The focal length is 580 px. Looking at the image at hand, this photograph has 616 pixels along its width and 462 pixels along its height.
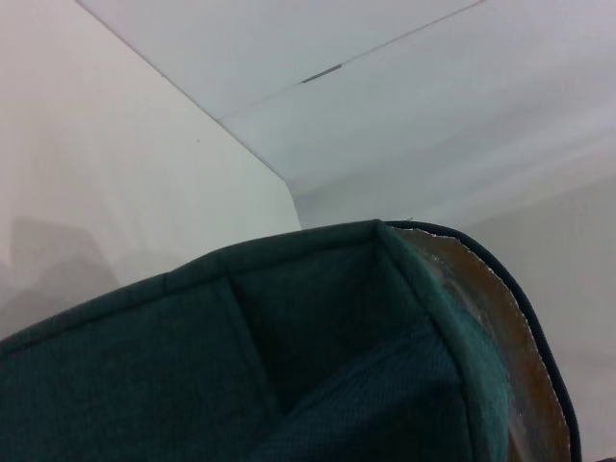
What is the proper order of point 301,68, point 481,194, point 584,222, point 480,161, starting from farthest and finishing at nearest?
1. point 584,222
2. point 481,194
3. point 480,161
4. point 301,68

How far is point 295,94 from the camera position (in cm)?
61.9

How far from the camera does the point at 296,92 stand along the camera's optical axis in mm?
615

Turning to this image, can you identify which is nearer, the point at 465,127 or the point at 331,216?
the point at 465,127

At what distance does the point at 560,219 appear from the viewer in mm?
1536

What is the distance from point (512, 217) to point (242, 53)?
1215mm

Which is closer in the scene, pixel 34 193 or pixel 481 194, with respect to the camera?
pixel 34 193

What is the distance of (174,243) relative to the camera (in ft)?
1.406

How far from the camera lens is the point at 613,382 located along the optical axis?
58.15 inches

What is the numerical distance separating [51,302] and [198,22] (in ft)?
0.908

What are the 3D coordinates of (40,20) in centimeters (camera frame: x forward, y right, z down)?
(35.9, -15.8, -12.9)

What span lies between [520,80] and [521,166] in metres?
0.431

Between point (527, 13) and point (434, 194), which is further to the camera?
point (434, 194)

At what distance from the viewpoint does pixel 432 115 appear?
2.550 feet

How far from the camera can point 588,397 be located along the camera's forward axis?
1489 millimetres

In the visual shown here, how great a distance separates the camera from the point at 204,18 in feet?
1.526

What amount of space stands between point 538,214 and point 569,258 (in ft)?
0.447

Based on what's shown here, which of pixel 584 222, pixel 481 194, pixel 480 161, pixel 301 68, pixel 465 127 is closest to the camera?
pixel 301 68

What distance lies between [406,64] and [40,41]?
0.389 meters

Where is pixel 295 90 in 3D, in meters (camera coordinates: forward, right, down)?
(0.613, -0.006, -0.149)

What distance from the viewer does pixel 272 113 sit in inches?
25.29

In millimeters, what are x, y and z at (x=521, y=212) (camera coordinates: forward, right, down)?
(1560, 580, -57)

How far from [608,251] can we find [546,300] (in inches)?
7.73
